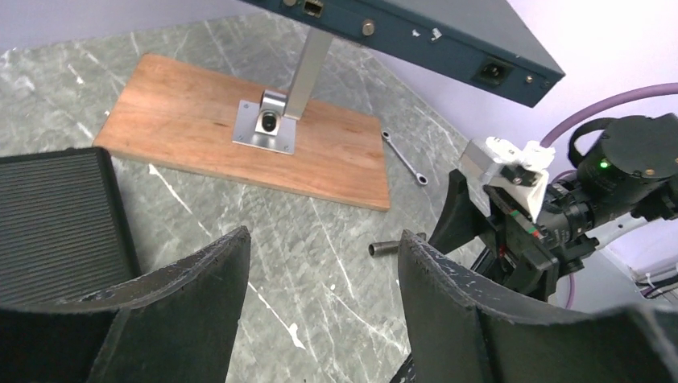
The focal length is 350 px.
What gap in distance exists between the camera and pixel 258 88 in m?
0.634

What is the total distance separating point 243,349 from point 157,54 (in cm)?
50.5

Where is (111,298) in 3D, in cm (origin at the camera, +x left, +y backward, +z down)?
(4.9, -7.4, 2.3)

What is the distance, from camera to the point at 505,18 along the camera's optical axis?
35.0 cm

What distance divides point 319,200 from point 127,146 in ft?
0.921

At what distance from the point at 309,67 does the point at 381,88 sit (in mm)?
350

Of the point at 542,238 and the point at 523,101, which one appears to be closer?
the point at 542,238

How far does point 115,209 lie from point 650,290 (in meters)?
0.918

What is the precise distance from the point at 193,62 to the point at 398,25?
0.478m

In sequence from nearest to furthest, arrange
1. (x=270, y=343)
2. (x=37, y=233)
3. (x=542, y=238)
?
(x=542, y=238) → (x=37, y=233) → (x=270, y=343)

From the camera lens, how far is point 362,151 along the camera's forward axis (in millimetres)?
635

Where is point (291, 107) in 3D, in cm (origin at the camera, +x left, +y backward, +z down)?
(7.2, -53.3, -12.9)

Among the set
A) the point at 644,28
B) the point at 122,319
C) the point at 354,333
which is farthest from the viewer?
the point at 644,28

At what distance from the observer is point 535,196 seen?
0.289 metres

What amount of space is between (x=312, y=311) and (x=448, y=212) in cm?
21.5

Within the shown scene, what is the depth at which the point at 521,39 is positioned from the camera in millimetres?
323

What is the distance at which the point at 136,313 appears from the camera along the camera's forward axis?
6.4cm

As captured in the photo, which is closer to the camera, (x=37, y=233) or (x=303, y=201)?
(x=37, y=233)

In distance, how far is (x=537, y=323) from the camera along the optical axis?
0.148ft

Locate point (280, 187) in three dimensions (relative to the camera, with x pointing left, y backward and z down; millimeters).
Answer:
(89, -529, -5)

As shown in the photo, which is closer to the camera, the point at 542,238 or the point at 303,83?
the point at 542,238

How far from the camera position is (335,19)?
28.7 centimetres

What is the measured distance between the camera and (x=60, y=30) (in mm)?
538
